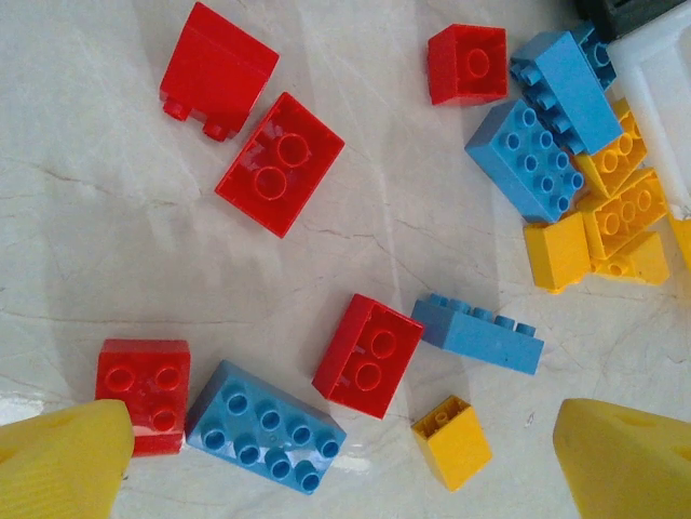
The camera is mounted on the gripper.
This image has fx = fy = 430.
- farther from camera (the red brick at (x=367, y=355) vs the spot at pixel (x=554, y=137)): the spot at pixel (x=554, y=137)
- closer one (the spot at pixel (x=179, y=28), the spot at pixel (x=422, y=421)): the spot at pixel (x=179, y=28)
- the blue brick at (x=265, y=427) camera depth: 172 mm
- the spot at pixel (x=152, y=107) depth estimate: 165 mm
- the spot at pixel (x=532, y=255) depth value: 248 mm
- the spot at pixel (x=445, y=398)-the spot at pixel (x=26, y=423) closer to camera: the spot at pixel (x=26, y=423)
